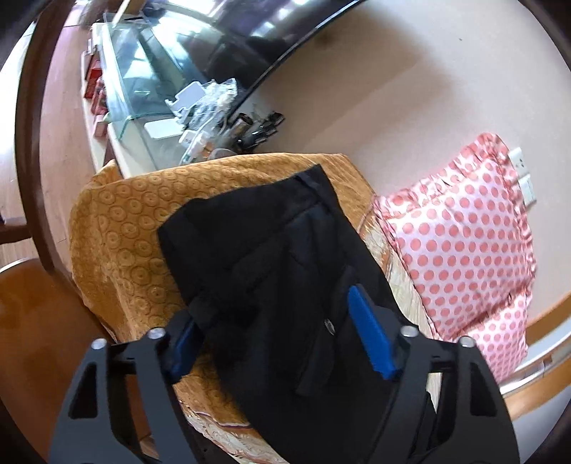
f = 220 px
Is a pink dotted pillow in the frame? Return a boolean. true
